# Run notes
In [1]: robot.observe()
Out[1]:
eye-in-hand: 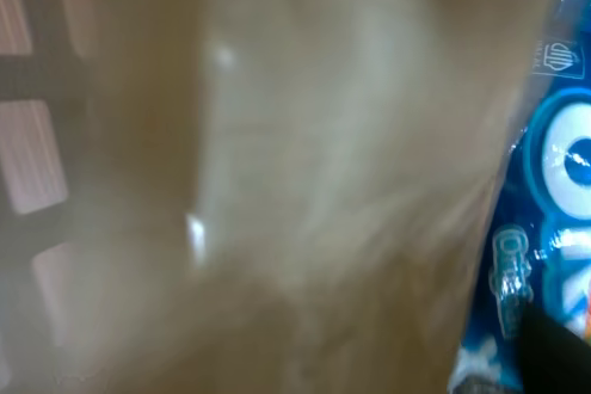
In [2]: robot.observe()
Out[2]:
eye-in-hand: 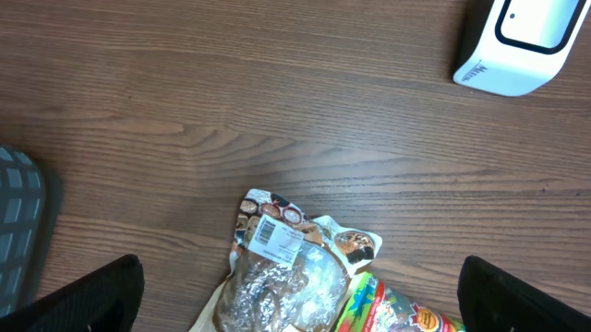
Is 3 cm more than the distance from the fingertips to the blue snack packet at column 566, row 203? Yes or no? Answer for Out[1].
No
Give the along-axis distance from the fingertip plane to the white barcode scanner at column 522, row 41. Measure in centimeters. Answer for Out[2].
About 25.3 cm
